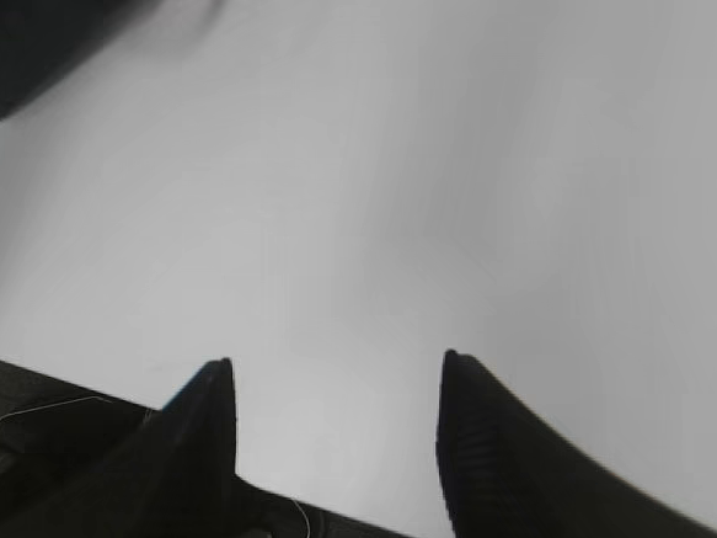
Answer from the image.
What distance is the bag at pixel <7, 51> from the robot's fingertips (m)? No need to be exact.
0.34 metres.
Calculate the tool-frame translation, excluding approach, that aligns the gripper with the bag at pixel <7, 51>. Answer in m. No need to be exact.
0.19 metres to the left, 0.04 metres up.
